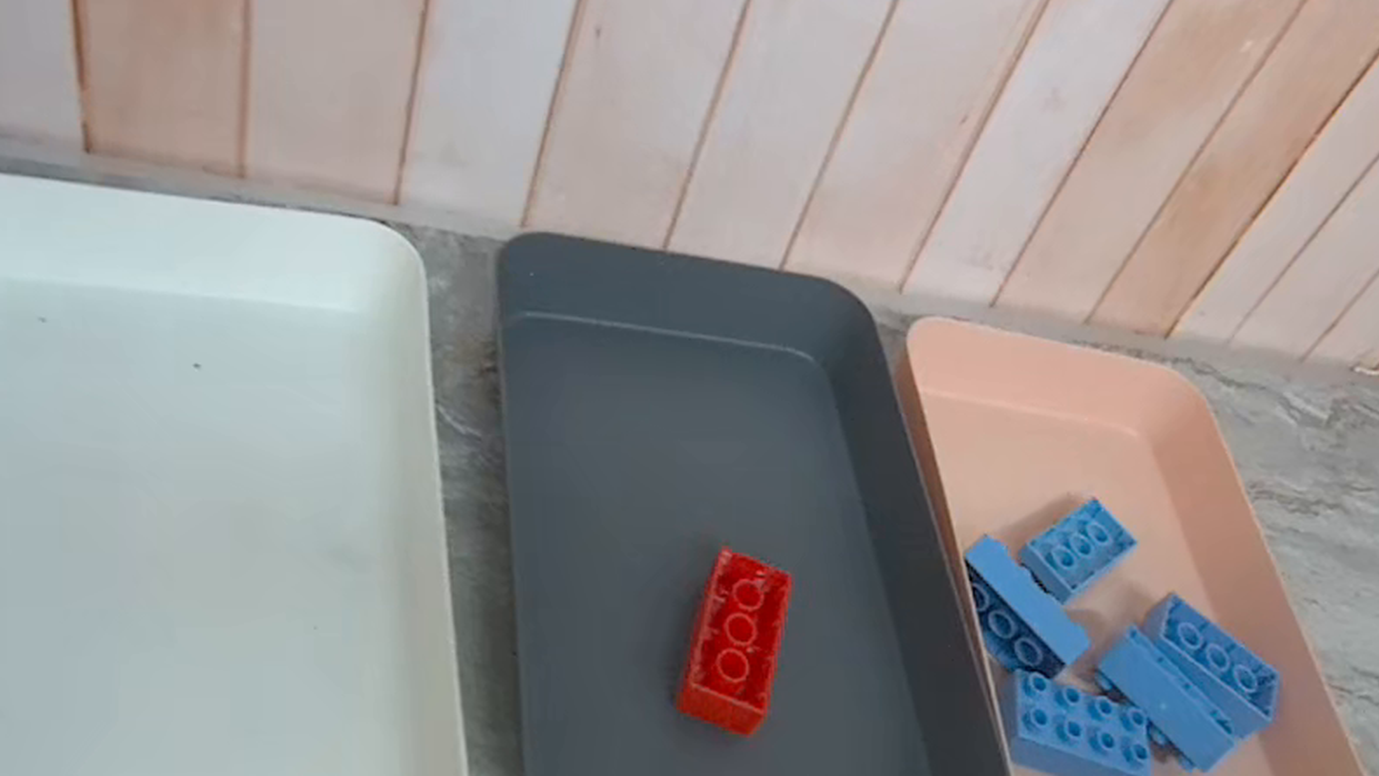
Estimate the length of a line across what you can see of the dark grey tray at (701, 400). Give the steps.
True size ~ 18.4 cm
Edges: (513, 557), (939, 533)
Size in the image = sqrt((939 - 513)**2 + (557 - 533)**2) = 427 px
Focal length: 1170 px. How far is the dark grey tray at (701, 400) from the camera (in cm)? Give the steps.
Depth = focal length * true size / size in the image = 1170 * 18.4 / 427 = 50.4 cm
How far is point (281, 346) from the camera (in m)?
0.486
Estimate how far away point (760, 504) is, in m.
0.532
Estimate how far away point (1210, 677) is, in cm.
53.9
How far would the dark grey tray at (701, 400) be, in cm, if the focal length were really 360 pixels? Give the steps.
Depth = focal length * true size / size in the image = 360 * 18.4 / 427 = 15.5 cm
